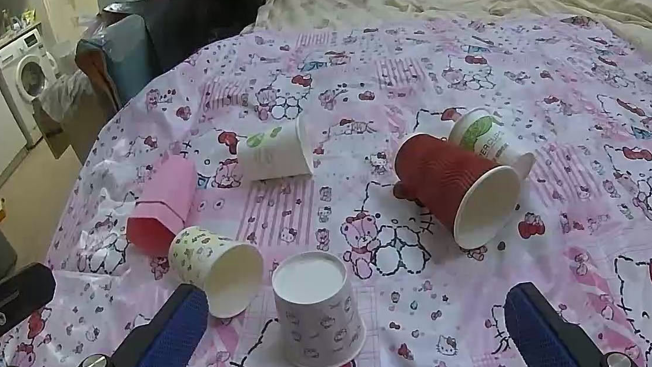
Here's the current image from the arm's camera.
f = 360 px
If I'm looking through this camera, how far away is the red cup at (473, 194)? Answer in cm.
approx. 29.7 cm
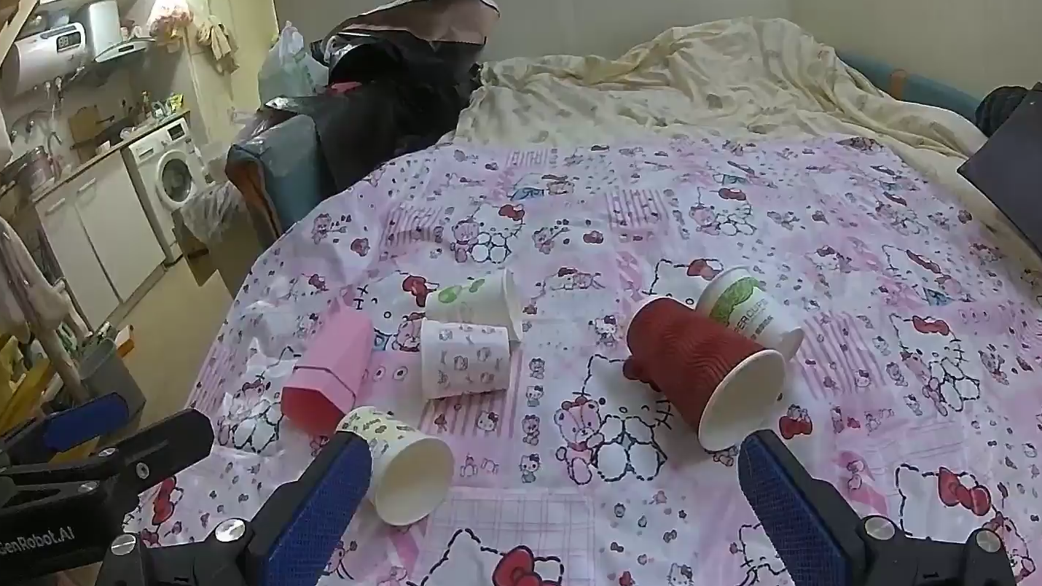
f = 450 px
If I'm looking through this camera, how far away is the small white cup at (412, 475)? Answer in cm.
approx. 28.0 cm
